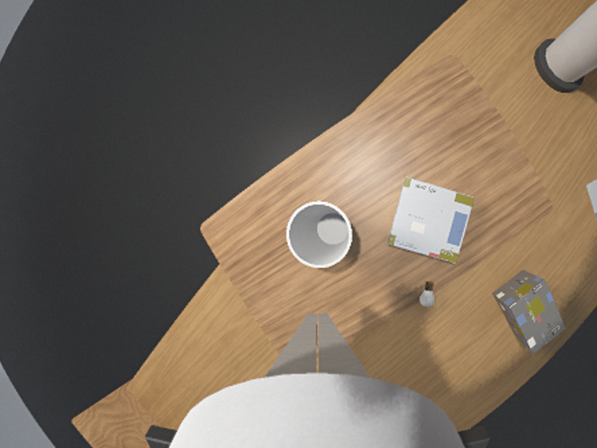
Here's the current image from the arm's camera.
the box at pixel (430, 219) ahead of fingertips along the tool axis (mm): 249
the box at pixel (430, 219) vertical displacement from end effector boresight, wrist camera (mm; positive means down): -12
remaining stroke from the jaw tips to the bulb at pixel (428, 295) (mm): 240
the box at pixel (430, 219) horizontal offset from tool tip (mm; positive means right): 146
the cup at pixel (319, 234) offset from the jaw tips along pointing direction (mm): 292
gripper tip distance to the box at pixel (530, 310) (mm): 327
